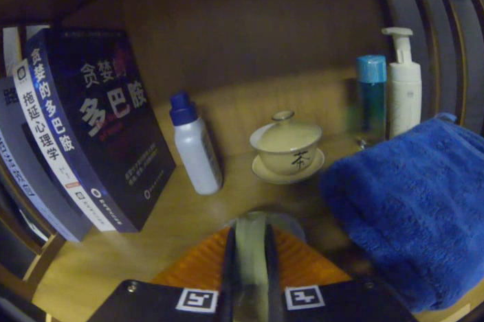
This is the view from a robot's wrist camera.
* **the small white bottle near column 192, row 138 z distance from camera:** 0.230 metres
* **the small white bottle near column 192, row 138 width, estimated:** 0.036 metres
